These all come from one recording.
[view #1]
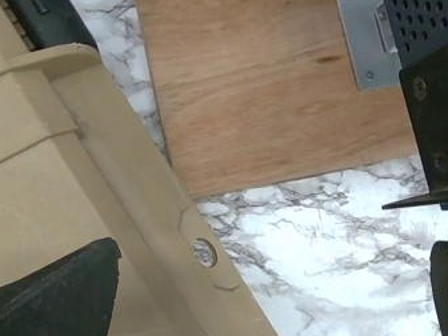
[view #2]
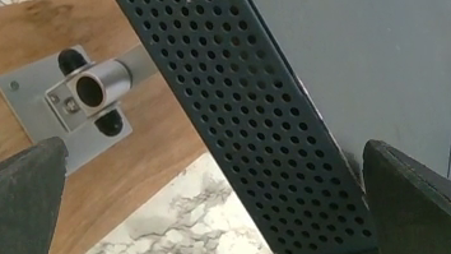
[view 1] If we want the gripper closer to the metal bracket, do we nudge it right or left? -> right
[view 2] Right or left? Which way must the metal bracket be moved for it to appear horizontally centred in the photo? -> right
